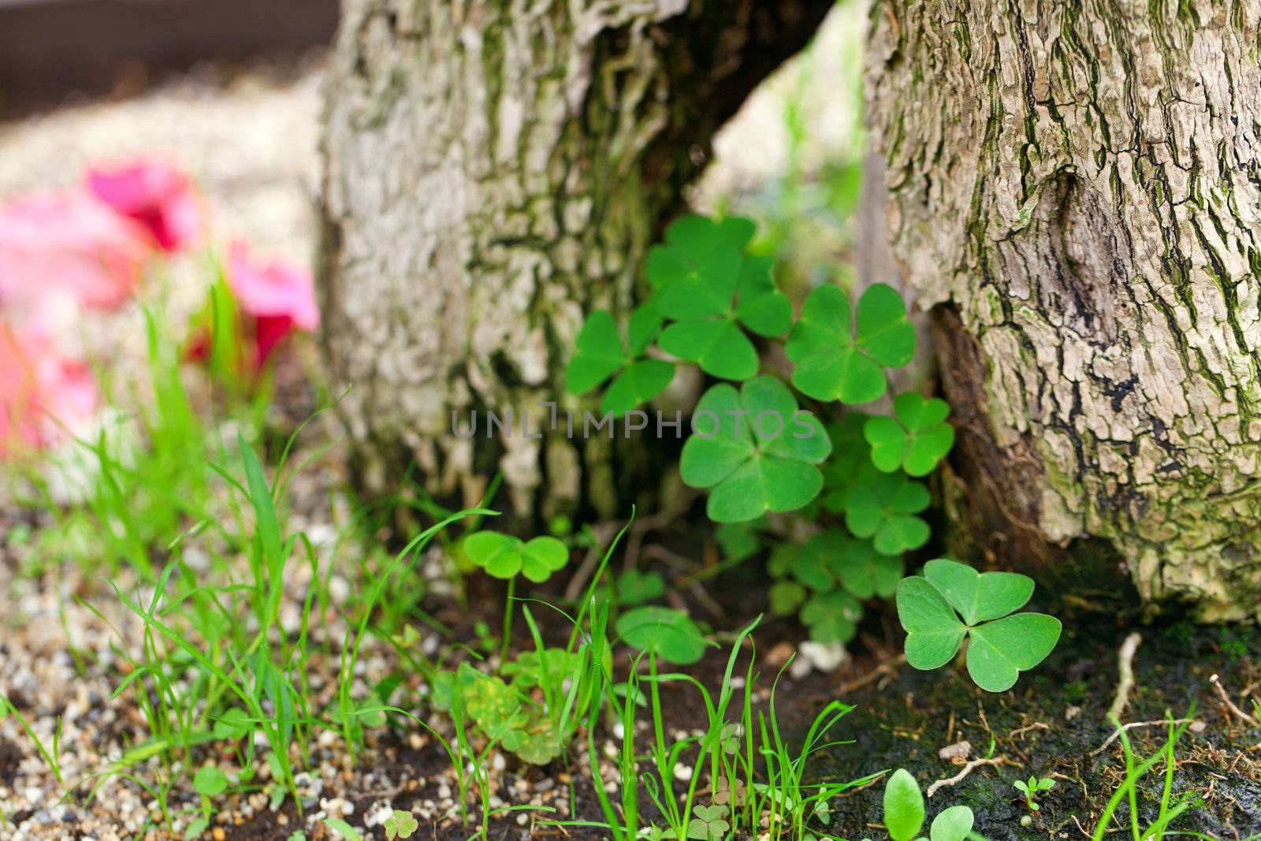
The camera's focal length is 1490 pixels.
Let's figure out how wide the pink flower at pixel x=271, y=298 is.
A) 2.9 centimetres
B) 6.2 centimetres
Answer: A) 2.9 centimetres
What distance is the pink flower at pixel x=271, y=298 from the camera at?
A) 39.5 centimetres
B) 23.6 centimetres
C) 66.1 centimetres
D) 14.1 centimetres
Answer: A) 39.5 centimetres
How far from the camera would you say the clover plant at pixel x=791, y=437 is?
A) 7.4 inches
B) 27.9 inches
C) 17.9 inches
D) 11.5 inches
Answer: D) 11.5 inches
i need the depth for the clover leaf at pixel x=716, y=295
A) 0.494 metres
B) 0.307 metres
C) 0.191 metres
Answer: B) 0.307 metres
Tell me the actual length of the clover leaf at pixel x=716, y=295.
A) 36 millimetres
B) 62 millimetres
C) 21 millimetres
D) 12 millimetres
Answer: A) 36 millimetres
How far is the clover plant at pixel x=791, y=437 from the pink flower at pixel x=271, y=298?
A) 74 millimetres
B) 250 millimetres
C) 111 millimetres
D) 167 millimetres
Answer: D) 167 millimetres
